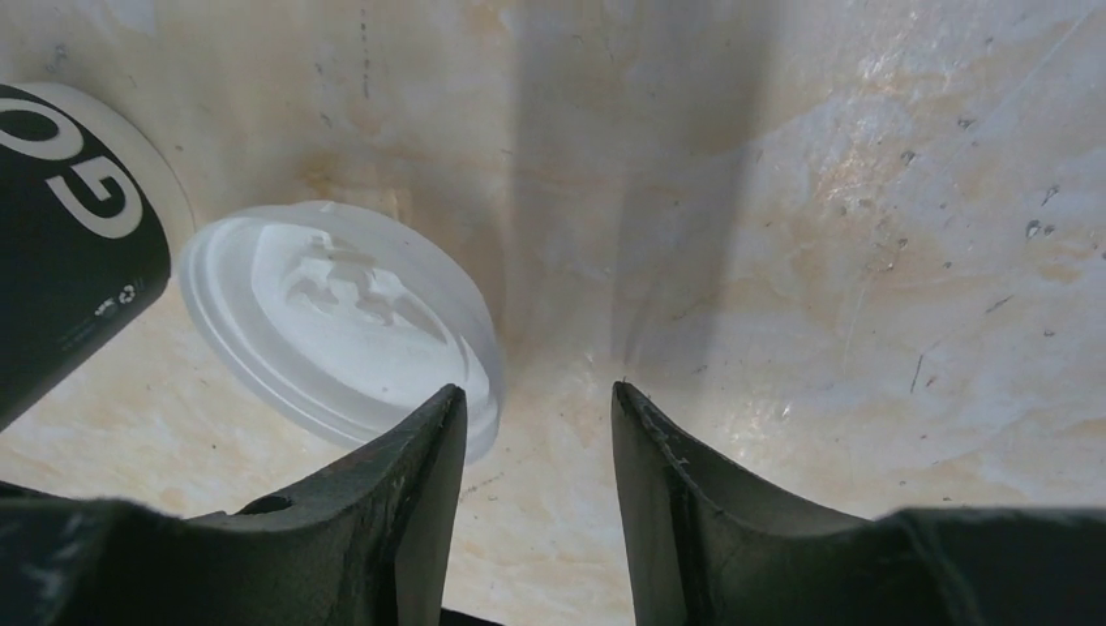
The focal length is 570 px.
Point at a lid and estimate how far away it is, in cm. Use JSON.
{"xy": [339, 312], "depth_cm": 15.3}
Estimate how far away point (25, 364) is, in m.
0.120
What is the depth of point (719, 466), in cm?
9.2
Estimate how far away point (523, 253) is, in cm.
14.2
